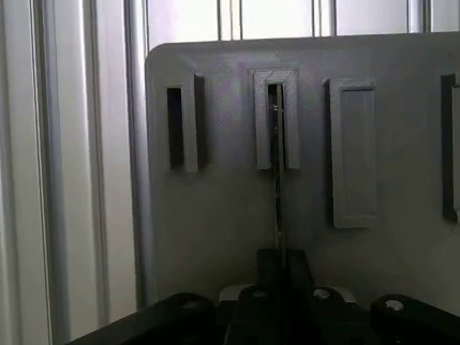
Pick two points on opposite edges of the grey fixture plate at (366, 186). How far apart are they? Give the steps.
Actual size ~ 10.9 cm
Endpoints: (366, 36), (366, 302)
Apparent size = 302 - 36 = 266 px
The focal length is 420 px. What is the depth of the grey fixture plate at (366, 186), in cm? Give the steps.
Depth = focal length * actual size / apparent size = 420 * 10.9 / 266 = 17.2 cm
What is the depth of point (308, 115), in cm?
17.0
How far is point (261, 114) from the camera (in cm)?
15.3
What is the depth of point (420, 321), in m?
0.093
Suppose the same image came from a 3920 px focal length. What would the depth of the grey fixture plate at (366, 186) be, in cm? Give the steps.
Depth = focal length * actual size / apparent size = 3920 * 10.9 / 266 = 160.6 cm
